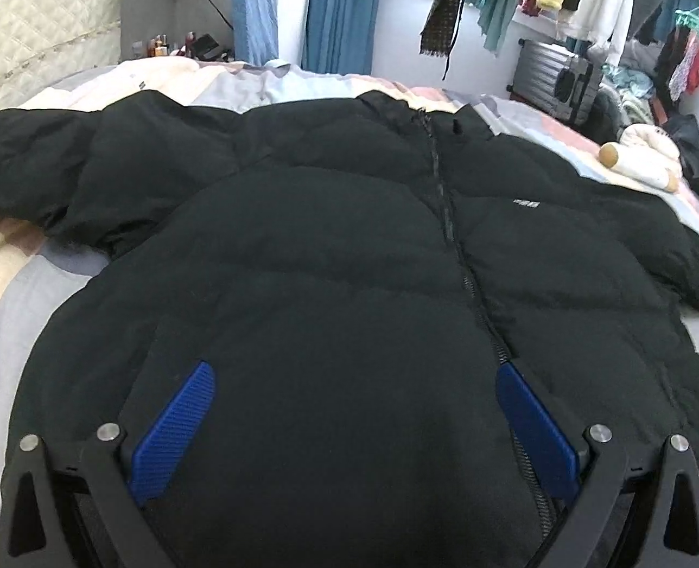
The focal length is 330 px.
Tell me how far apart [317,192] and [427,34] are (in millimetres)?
1169

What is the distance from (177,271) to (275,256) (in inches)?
2.50

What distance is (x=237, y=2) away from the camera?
0.602 m

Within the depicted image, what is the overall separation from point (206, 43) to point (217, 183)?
96.8 cm

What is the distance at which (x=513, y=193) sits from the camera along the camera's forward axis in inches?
12.70

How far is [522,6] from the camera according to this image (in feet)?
3.965

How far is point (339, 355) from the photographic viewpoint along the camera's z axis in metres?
0.159

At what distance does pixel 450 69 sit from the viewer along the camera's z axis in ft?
5.495

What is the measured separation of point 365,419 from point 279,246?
12.4 centimetres

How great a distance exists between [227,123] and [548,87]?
5.883 feet

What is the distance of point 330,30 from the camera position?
143.2cm

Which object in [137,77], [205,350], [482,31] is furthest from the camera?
[482,31]

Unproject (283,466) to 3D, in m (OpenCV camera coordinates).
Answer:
(-0.026, 0.072, 0.115)

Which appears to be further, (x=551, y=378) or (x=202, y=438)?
(x=551, y=378)

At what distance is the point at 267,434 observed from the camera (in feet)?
0.408

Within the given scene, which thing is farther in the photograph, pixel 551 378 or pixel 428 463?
pixel 551 378

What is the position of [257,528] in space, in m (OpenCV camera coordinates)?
(-0.034, 0.091, 0.095)

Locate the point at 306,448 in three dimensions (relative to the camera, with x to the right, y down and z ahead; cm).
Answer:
(-1.7, 6.7, 12.2)

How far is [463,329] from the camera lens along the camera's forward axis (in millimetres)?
186

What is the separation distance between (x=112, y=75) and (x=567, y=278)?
711 millimetres

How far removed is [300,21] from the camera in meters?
1.268

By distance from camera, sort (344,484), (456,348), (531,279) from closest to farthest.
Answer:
(344,484)
(456,348)
(531,279)
